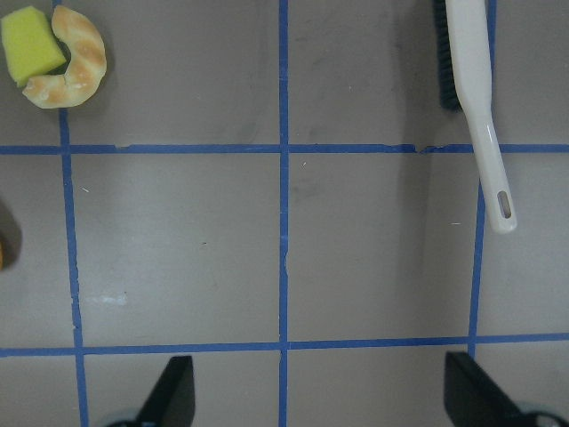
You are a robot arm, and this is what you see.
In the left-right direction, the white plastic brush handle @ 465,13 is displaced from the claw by 17.0 cm right.
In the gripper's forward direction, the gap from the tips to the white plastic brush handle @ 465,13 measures 28.0 cm.
